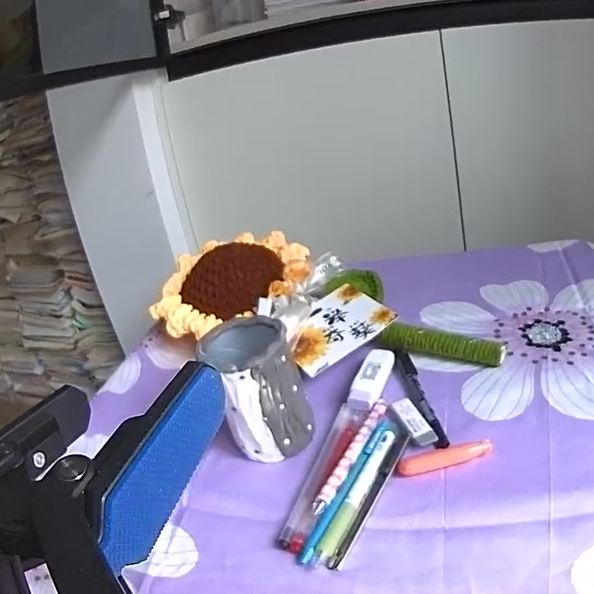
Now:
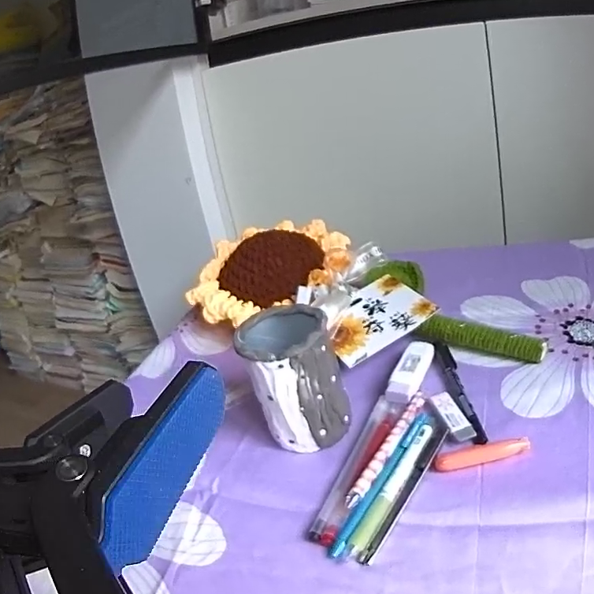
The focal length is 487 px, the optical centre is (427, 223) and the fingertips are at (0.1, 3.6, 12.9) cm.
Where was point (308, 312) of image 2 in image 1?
[268, 323]
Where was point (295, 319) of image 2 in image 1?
[256, 331]
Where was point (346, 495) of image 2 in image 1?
[312, 502]
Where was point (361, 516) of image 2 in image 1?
[328, 522]
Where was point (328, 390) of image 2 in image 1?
[291, 399]
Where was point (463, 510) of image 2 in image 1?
[428, 513]
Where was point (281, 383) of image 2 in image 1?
[243, 394]
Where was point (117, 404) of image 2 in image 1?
[74, 411]
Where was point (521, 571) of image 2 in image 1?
[489, 571]
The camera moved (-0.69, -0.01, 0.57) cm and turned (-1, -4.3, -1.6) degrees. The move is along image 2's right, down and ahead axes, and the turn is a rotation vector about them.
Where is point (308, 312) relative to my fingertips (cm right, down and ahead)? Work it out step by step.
In image 1: (268, 323)
Lens distortion: small
Corrected for the turn = (268, 323) rotated by (1, 4.3, 1.6) degrees = (305, 308)
Shift in y = 308 - 312 = -4 px, too small to triangulate
Depth ~ 36.0 cm
Right of the camera ~ -9.1 cm
Down from the camera ~ 6.8 cm
From the fingertips = (right, down, depth) - fingertips = (-9.1, 6.8, 36.0) - (0.1, 3.6, 12.9) = (-9.2, 3.2, 23.1) cm
Between the fingers? no
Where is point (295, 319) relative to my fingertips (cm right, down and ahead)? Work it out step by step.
In image 1: (256, 331)
Lens distortion: too large to triangulate
Depth ~ 36.4 cm
Right of the camera ~ -10.3 cm
Down from the camera ~ 7.5 cm
From the fingertips = (right, down, depth) - fingertips = (-10.3, 7.5, 36.4) - (0.1, 3.6, 12.9) = (-10.4, 3.9, 23.5) cm
Between the fingers? no
